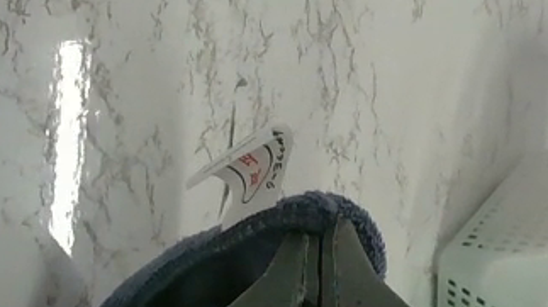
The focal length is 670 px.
Identify whether the small white label is left or right of the gripper in the image. Return JSON.
=> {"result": "left"}
Estimate how much forward motion is left before the fingertips come level with the small white label. Give it in inches. Return JSON.
=> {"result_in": 4.3}
